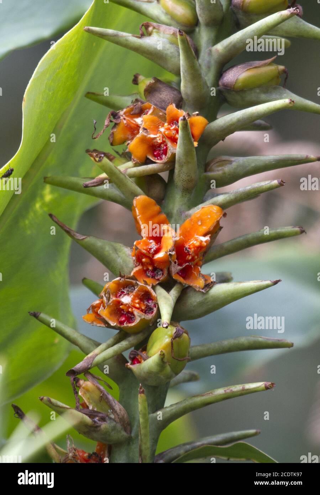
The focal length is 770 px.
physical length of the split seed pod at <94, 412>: 1.3 inches
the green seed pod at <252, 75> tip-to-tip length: 1.0 inches
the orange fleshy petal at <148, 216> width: 0.4 inches
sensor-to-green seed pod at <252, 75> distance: 11.3 inches
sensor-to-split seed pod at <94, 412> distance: 10.6 inches
